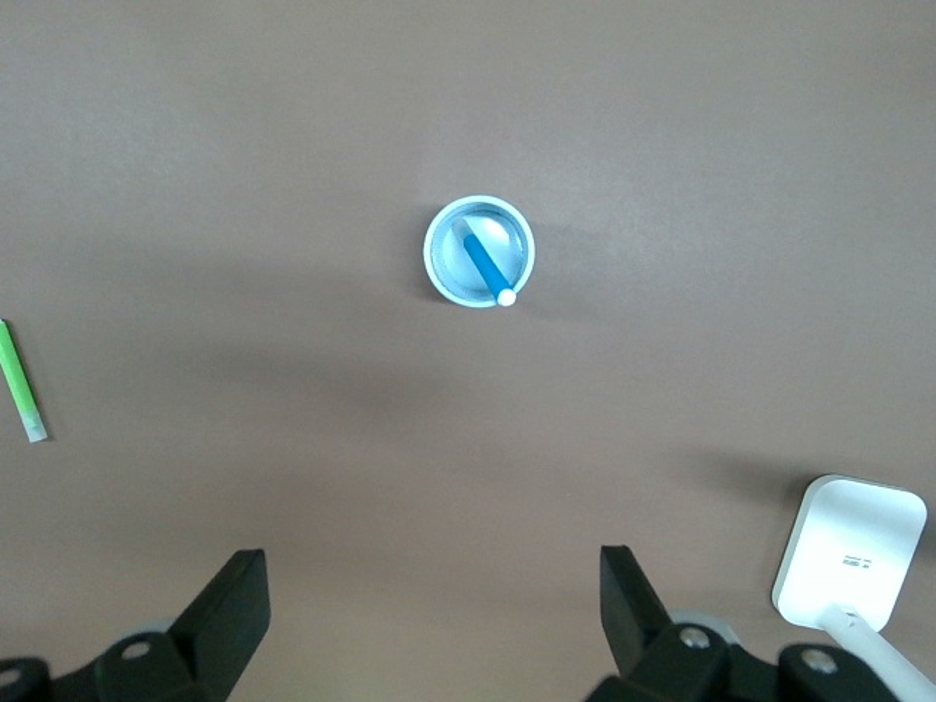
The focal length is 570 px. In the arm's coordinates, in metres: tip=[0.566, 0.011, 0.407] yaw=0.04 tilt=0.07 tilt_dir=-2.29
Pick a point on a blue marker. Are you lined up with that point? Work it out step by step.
Blue marker: at (495, 281)
Going straight down, the gripper lands at: (477, 344)
Gap right in the picture ≈ 0.018 m
Gap up in the picture ≈ 0.067 m
Picture right, in the arm's axes = (cos(yaw), sin(yaw)) = (cos(0.04), sin(0.04)) = (0.999, 0.040)
Picture up, in the arm's axes = (-sin(yaw), cos(yaw)) = (-0.040, 0.999)
Move = gap right · picture right + gap up · picture up = 0.018 · (0.999, 0.040) + 0.067 · (-0.040, 0.999) = (0.015, 0.068) m
New position = tip + move = (0.566, 0.011) + (0.015, 0.068) = (0.581, 0.079) m
Length of the move = √(0.015² + 0.068²) = 0.070 m
Lined up (within 0.02 m)? 0.070 ≥ 0.02, so no
